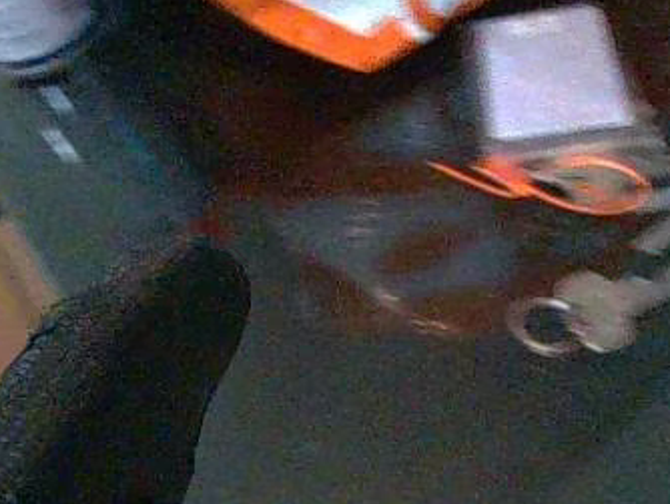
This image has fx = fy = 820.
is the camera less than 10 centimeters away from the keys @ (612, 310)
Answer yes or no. No
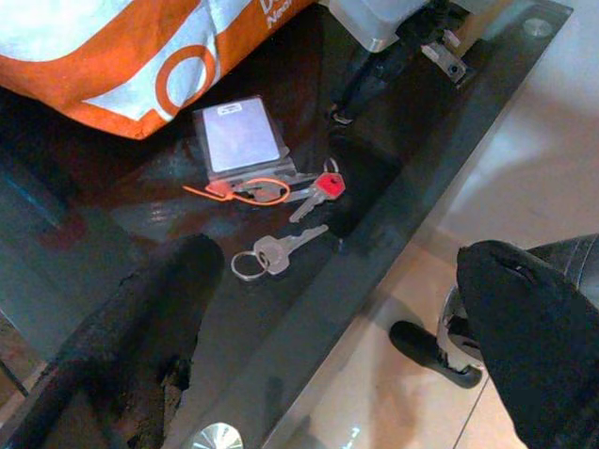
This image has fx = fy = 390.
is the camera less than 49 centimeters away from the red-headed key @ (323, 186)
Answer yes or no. Yes
